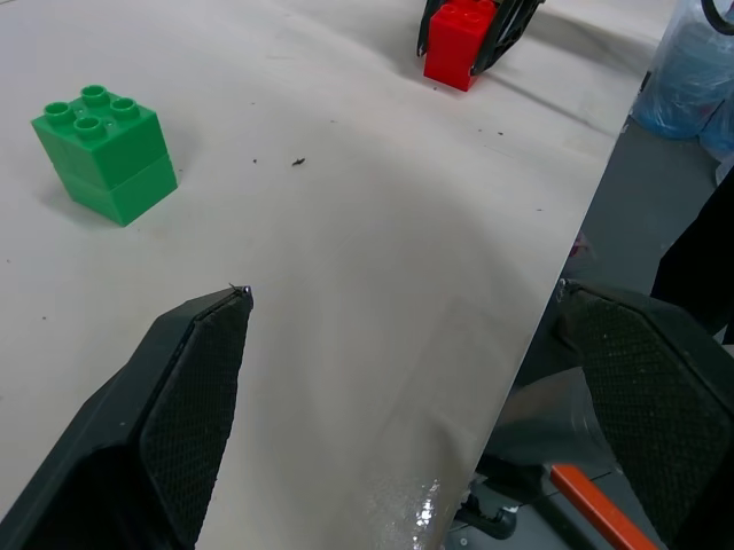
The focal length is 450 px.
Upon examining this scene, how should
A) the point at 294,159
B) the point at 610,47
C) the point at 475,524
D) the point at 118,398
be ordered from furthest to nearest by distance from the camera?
the point at 475,524 → the point at 610,47 → the point at 294,159 → the point at 118,398

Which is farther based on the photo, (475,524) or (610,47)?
(475,524)

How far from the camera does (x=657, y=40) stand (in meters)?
0.36

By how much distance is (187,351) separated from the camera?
7.0cm

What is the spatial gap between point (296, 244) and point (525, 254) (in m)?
0.10

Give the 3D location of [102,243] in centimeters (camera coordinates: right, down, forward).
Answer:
(-10.4, -1.3, 17.7)

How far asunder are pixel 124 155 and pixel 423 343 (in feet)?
0.43

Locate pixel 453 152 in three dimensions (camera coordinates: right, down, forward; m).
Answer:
(0.045, -0.064, 0.235)

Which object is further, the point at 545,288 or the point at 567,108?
the point at 567,108

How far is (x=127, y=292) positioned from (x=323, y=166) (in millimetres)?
104

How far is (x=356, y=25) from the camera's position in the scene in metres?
0.32

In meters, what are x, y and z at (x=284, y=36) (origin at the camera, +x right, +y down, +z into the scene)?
(-0.056, -0.163, 0.304)

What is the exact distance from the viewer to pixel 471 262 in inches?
7.37

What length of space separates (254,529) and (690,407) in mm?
103

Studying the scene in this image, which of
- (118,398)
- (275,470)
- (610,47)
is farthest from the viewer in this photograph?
(610,47)

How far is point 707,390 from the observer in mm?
61

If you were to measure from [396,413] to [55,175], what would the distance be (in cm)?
18.3

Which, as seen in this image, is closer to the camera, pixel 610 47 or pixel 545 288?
pixel 545 288

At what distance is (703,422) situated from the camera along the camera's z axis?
60 millimetres

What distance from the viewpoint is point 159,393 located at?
0.06 metres

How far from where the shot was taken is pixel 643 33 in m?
0.37

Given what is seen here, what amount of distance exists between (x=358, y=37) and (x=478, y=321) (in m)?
0.24

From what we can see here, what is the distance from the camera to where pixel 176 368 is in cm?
6.6
